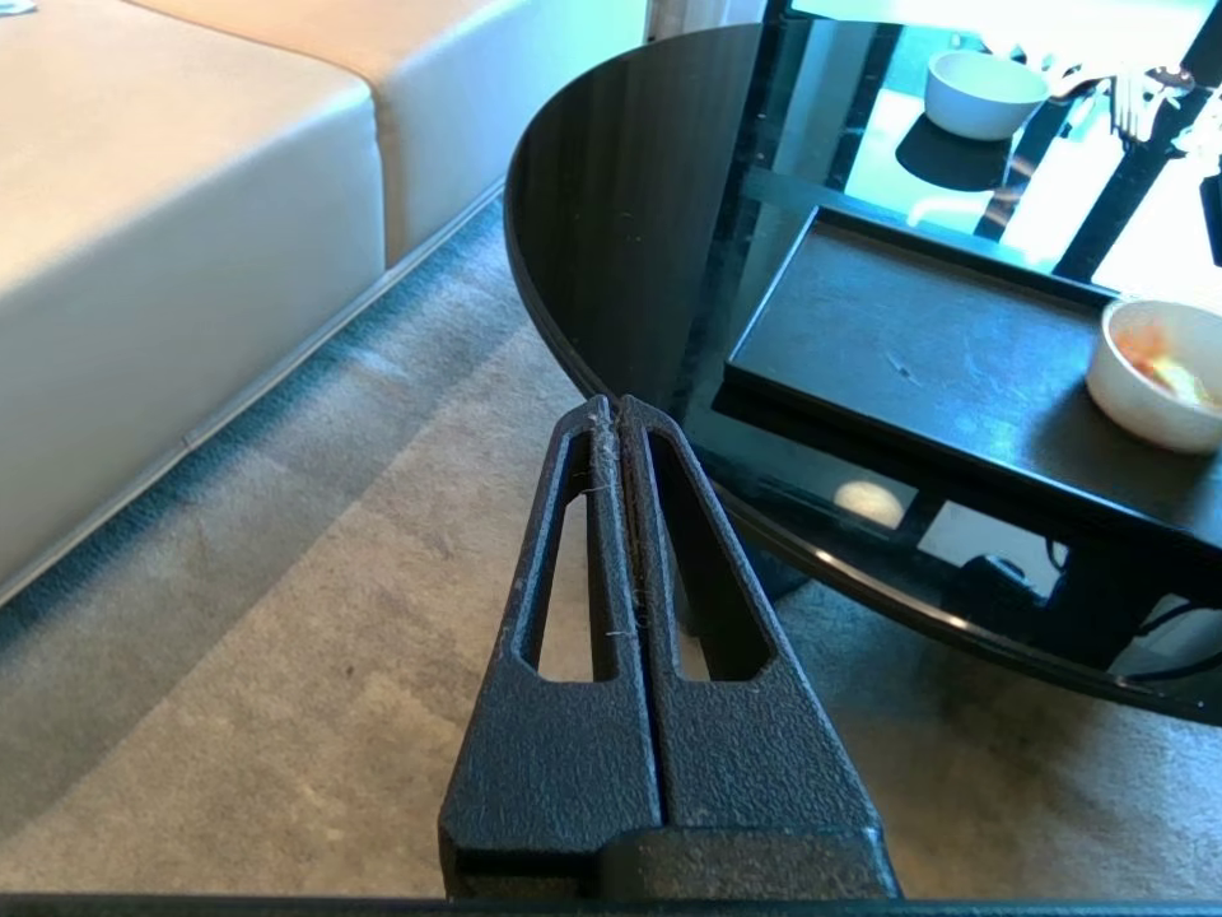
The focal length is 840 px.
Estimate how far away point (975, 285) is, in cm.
65.4
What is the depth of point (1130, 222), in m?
0.754
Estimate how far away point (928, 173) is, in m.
0.794
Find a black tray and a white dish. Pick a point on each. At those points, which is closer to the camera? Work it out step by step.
Black tray: pixel (913, 352), depth ≈ 59.4 cm
White dish: pixel (985, 91), depth ≈ 87.1 cm
Comparison: 59.4 < 87.1
Closer: black tray
